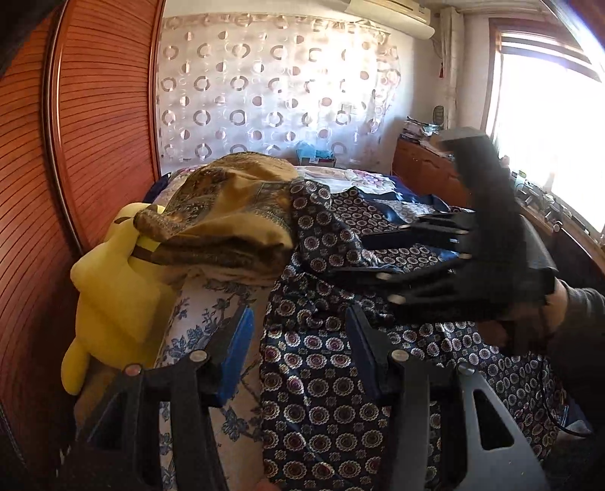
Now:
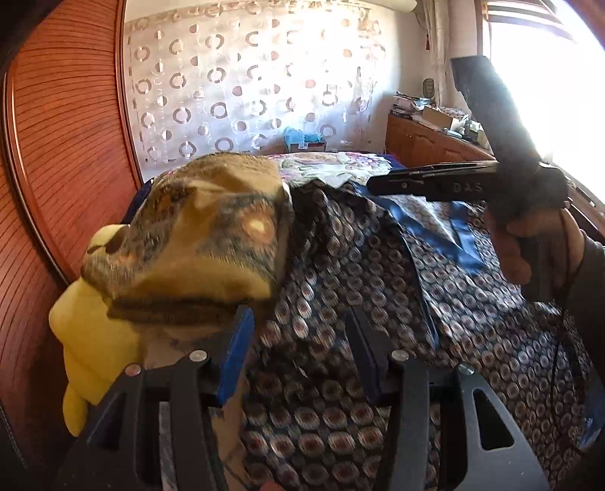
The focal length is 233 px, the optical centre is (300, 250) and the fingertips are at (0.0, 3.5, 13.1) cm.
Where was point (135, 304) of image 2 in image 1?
[184, 245]
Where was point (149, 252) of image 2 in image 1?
[193, 214]
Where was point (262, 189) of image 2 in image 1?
[290, 180]
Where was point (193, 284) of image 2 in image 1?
[242, 229]
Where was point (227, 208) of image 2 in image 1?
[263, 189]
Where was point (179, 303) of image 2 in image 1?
[226, 244]
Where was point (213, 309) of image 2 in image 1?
[250, 255]
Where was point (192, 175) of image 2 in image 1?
[228, 166]
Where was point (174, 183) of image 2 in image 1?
[213, 169]
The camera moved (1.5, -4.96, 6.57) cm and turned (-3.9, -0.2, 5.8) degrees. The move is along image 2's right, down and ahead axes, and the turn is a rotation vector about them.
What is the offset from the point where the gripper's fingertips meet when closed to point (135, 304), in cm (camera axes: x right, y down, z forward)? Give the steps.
Same point in image 1: (184, 245)
Lens distortion: too large to triangulate
Estimated depth ~ 14.5 cm
Right of the camera ~ -13.0 cm
Down from the camera ~ 4.3 cm
From the fingertips = (right, down, depth) - fingertips = (-13.0, 4.3, 14.5) - (0.0, 3.5, 13.1) = (-13.0, 0.8, 1.4) cm
Between the fingers? no
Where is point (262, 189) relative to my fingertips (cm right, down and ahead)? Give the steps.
Same point in image 1: (290, 180)
Lens distortion: small
Without the rotation = (290, 180) rotated by (3.9, 0.2, -5.8) degrees = (283, 164)
Disparity in y = 164 - 189 = -25 px
Pixels from centre = 164 - 250 = -86 px
Depth = (focal length * move down - pixels from centre * move ahead) / disparity = (233 * (-4.96) - (-86) * 6.57) / (-25) = (-1155.68 - (-565.02)) / (-25) = -590.66 / (-25) = 23.6 cm
Right of the camera ~ -4.0 cm
Down from the camera ~ -6.4 cm
From the fingertips = (right, down, depth) - fingertips = (-4.0, -6.4, 23.6) - (0.0, 3.5, 13.1) = (-4.0, -9.9, 10.5) cm
Between the fingers? no
